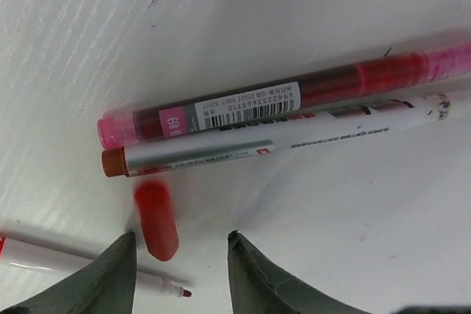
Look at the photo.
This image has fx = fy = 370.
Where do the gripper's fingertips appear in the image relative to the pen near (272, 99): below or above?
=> below
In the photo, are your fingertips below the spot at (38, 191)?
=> yes
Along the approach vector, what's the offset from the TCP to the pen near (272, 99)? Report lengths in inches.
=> 0.3 in
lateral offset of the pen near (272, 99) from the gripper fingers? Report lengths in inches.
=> 1.0 in to the right
